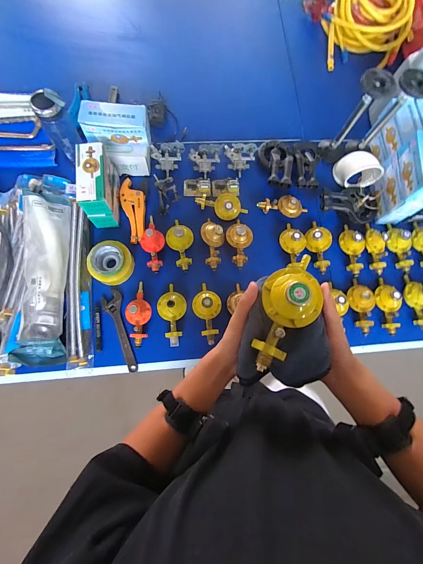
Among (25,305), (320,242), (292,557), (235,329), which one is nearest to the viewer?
(292,557)

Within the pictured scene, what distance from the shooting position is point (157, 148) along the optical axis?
90.0cm

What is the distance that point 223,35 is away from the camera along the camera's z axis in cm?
122.4

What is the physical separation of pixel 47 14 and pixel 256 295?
1.60 meters

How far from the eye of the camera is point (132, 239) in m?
0.83

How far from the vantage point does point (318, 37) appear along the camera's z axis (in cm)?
112.6

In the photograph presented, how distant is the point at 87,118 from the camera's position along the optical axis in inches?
29.87

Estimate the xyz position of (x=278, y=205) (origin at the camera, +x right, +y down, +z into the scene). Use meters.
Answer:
(0.224, -0.256, 0.871)

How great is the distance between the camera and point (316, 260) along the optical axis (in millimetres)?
844

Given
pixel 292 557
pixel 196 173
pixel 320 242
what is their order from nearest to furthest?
pixel 292 557 → pixel 320 242 → pixel 196 173

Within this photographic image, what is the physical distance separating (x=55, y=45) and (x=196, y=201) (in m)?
1.10

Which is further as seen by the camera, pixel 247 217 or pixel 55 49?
pixel 55 49

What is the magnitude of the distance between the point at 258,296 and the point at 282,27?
4.597 feet

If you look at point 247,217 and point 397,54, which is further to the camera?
point 397,54

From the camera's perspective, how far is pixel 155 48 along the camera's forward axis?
3.946 ft

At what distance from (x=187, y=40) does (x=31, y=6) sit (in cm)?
66.0

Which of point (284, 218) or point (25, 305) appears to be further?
point (284, 218)

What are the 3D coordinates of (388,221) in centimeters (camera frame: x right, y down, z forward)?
(59.0, -20.3, 87.4)

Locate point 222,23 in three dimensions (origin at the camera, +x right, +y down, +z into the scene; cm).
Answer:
(5.1, -119.3, 120.7)

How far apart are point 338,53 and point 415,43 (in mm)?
309

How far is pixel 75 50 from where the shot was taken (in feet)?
3.98

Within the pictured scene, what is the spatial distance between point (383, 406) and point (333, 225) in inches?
26.89

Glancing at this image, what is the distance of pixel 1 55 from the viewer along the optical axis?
1142 millimetres
